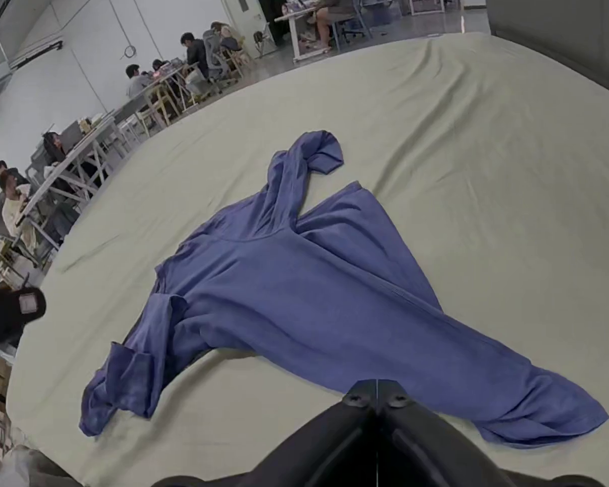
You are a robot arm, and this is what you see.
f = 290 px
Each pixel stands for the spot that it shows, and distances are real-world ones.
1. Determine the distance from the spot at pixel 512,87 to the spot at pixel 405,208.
roughly 45 cm
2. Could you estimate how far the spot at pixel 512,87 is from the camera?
roughly 44 cm
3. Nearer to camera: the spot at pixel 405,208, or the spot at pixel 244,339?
the spot at pixel 244,339
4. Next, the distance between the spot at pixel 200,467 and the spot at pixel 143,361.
roughly 15 cm
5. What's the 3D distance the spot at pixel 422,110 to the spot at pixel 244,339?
roughly 49 cm
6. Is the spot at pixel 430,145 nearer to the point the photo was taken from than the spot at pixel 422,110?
yes
